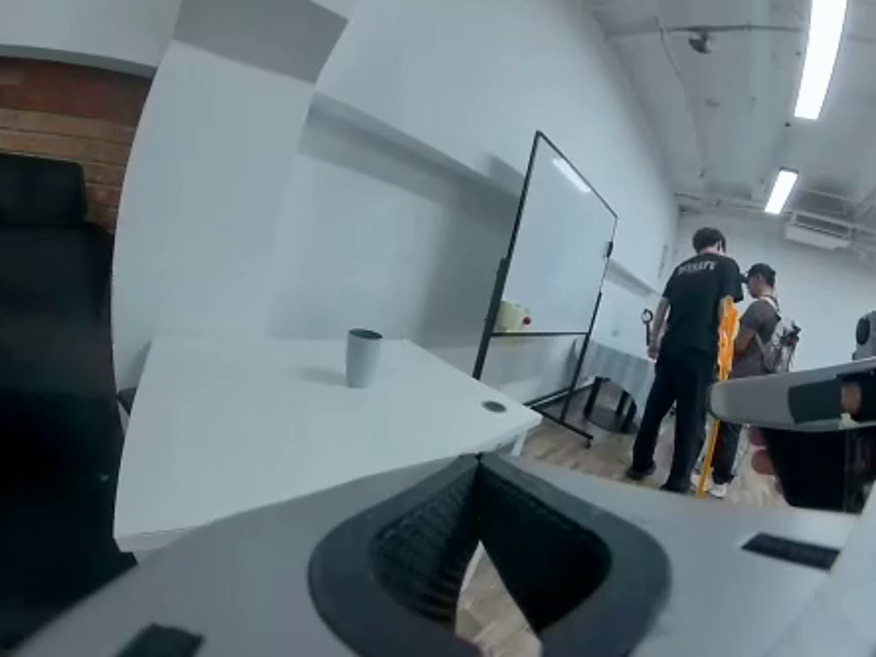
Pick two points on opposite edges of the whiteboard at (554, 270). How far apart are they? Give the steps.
Real span ≈ 87.7 cm
Edge pixels: (540, 334), (578, 172)
Span in the image = √((578 - 540)² + (334 - 172)²) = 166 px
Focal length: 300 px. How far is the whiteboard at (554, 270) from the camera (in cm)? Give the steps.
Depth = focal length × real span / span in the image = 300 × 87.7 / 166 = 158.5 cm
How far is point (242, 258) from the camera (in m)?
0.65
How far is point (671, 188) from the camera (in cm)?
378.8
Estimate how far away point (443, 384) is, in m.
0.78
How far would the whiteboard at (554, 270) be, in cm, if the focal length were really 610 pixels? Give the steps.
Depth = focal length × real span / span in the image = 610 × 87.7 / 166 = 322.3 cm
